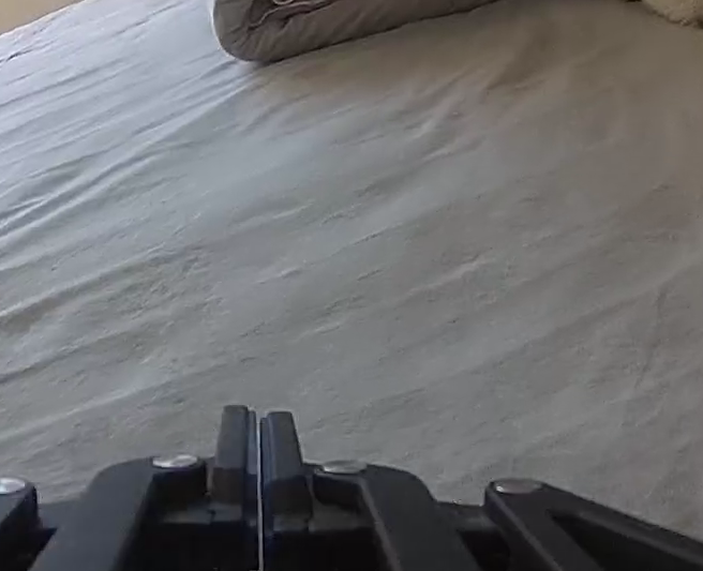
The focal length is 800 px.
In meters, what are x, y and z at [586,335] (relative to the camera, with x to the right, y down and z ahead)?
(0.102, 0.022, 0.336)

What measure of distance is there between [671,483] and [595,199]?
0.20m

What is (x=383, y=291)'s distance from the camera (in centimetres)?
40.1

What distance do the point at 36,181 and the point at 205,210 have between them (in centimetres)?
22.4

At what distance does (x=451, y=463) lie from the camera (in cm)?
29.8

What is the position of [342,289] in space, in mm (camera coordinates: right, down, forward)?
(-5, 2, 409)

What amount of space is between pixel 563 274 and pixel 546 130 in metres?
0.14

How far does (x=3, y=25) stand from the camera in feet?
7.51

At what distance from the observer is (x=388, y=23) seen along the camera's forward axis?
0.73 m

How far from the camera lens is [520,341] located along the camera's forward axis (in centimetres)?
34.5

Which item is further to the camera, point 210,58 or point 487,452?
point 210,58

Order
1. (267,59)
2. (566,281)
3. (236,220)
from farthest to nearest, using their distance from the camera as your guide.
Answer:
(267,59), (236,220), (566,281)

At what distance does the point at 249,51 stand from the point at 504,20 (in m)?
0.24

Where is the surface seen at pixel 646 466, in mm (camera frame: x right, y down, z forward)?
(107, 65, 269)

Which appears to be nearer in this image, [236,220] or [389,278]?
[389,278]

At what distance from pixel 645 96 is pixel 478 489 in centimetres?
31.2

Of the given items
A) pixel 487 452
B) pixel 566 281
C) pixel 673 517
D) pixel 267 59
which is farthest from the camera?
pixel 267 59

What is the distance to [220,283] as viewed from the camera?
441mm

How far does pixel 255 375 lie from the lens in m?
0.37

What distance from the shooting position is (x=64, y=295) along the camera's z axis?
47.7 cm

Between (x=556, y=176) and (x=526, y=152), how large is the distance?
3.5 cm

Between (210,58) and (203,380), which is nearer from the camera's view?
(203,380)

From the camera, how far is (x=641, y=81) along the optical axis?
498 millimetres
